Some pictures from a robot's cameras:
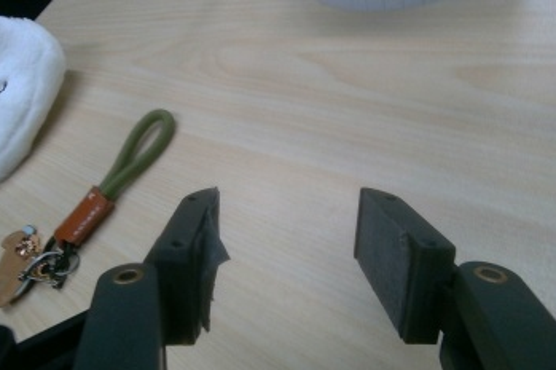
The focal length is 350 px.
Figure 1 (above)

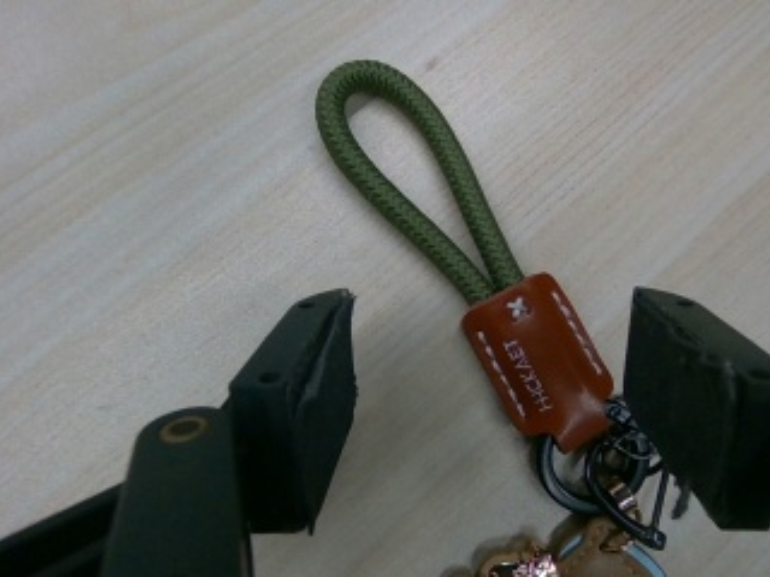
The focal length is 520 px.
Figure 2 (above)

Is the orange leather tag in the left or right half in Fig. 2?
right
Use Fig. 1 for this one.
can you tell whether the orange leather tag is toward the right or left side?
left
